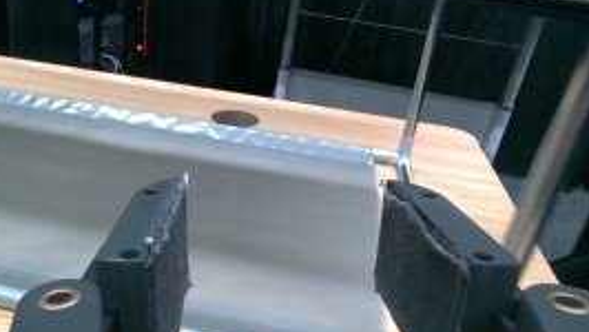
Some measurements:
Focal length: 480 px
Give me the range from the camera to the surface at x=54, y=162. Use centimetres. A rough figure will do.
Maybe 36 centimetres.
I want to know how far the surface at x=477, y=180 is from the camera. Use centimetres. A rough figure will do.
The surface at x=477, y=180 sits about 44 centimetres away.
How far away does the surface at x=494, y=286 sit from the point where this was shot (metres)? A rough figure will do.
About 0.08 metres.
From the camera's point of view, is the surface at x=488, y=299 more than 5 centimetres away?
yes
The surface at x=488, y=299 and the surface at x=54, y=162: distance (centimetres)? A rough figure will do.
approx 35 centimetres
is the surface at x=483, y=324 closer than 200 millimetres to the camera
yes
